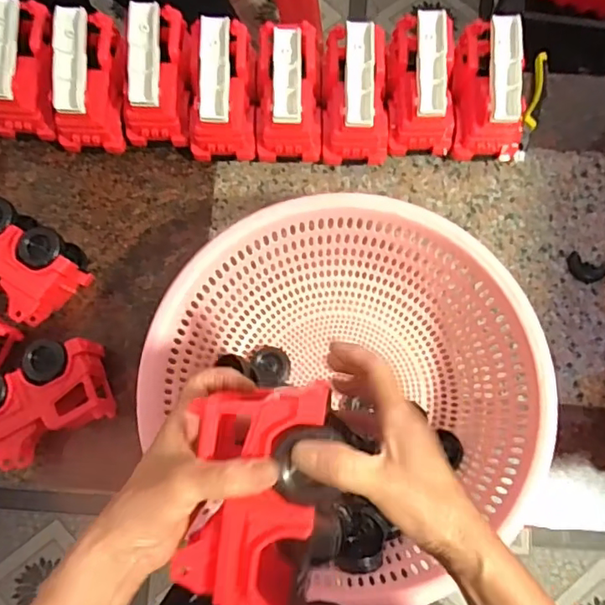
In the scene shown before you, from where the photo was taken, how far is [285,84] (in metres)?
0.645

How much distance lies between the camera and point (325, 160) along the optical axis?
2.315ft

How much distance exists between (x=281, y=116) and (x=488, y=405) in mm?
402

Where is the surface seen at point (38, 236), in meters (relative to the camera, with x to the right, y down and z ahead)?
(-0.302, -0.075, 0.635)

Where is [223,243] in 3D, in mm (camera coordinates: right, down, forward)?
(-81, -61, 571)

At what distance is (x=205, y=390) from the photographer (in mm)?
394

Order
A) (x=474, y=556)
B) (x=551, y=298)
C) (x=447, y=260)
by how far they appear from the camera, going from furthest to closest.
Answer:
(x=551, y=298)
(x=447, y=260)
(x=474, y=556)

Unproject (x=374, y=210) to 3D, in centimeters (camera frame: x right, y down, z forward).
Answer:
(7.5, -9.6, 57.9)

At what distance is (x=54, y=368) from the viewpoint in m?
0.604

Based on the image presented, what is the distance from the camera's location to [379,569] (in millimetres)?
532

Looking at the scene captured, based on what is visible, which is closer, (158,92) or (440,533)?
(440,533)

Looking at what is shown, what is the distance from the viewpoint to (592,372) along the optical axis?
672 millimetres

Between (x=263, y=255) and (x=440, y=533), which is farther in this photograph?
(x=263, y=255)

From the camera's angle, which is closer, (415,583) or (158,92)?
(415,583)

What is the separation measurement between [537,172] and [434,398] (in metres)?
0.328

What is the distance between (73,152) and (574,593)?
1312mm

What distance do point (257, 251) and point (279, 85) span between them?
19.9 cm

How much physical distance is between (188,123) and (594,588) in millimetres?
1262

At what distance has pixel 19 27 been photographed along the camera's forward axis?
663 millimetres

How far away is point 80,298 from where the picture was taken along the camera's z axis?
70.3cm

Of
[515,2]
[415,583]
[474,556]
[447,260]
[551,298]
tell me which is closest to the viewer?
[474,556]

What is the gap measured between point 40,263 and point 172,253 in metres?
0.152

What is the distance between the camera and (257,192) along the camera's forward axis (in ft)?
2.401
